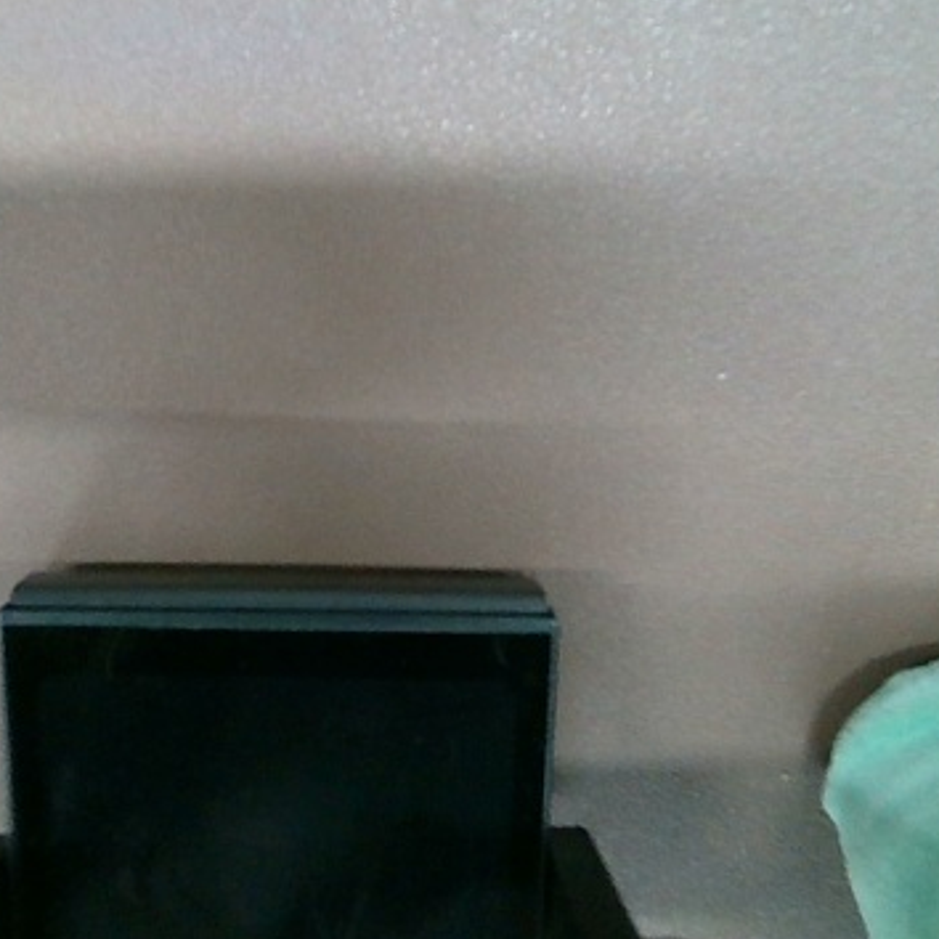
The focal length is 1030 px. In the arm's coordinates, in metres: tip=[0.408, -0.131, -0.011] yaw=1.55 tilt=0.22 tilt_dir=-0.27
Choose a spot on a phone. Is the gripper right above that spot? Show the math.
Phone: at (279, 818)
Where the gripper would land: (280, 863)
Gap right in the image ≈ 0.003 m
Gap up in the image ≈ 0.024 m
Image right, in the arm's axes = (cos(yaw), sin(yaw)) = (cos(1.55), sin(1.55)) = (0.021, 1.000)
Image up, in the arm's axes = (-sin(yaw), cos(yaw)) = (-1.000, 0.021)
Move = gap right * image right + gap up * image up = 0.003 * (0.021, 1.000) + 0.024 * (-1.000, 0.021) = (-0.024, 0.004) m
New position = tip + move = (0.408, -0.131) + (-0.024, 0.004) = (0.384, -0.127) m
Distance to move = sqrt((-0.024)^2 + 0.004^2) = 0.024 m
Lined up (within 0.02 m)? 0.024 >= 0.02, so no
